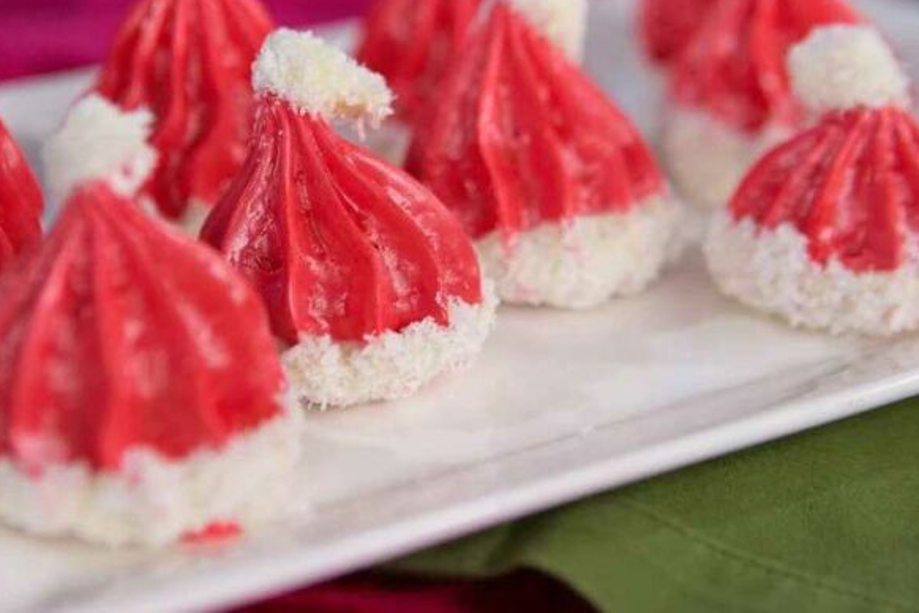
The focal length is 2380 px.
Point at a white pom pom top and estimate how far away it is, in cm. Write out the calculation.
Location: (319, 79)
Endpoints: (256, 54), (390, 108)
Apparent span = sqrt((390 - 256)**2 + (108 - 54)**2) = 144 px
Physical span ~ 2.2 cm
Depth = focal length * physical span / apparent span = 2380 * 2.2 / 144 = 36.4 cm
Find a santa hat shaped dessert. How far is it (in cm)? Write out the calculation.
Location: (119, 367)
Endpoints: (73, 108), (147, 542)
Apparent span = sqrt((147 - 73)**2 + (542 - 108)**2) = 440 px
Physical span ~ 6.3 cm
Depth = focal length * physical span / apparent span = 2380 * 6.3 / 440 = 34.1 cm
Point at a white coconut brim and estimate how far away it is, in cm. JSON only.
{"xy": [139, 487], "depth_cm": 33.1}
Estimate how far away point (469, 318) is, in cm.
38.3
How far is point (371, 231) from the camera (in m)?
0.382
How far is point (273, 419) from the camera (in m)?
0.344
